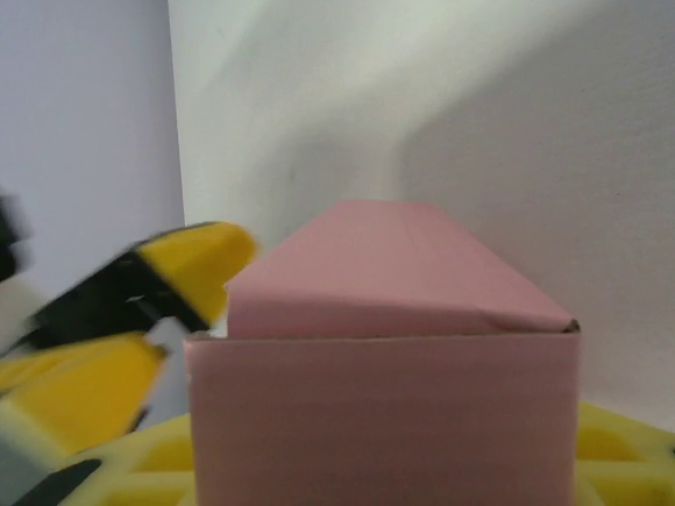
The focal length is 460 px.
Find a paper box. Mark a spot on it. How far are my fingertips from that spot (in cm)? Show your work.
Where the fingertips would meet: at (379, 399), depth ≈ 9.4 cm
Paper box: at (391, 366), depth ≈ 5.2 cm
Ahead = object depth − fingertip depth = 5.2 − 9.4 = -4.2 cm
Right of the fingertips ≈ 0.1 cm
Down from the fingertips ≈ -1.9 cm
Total distance = √(ahead² + right² + down²) = √((-4.2)² + 0.1² + (-1.9)²) = 4.6 cm
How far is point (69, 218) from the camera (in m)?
0.56
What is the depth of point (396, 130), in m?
0.23
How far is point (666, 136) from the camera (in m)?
0.13
